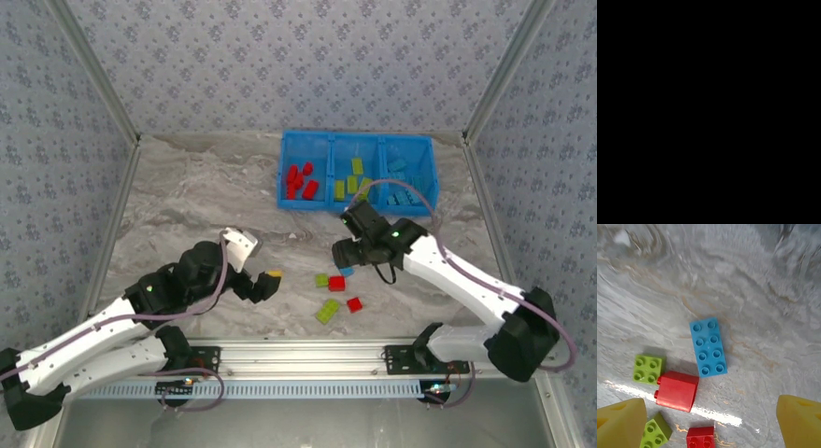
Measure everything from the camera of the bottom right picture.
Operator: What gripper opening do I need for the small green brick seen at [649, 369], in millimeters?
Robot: About 34 mm.
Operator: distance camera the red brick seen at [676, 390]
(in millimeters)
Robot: About 192 mm.
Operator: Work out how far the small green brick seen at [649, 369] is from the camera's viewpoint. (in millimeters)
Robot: About 207 mm.
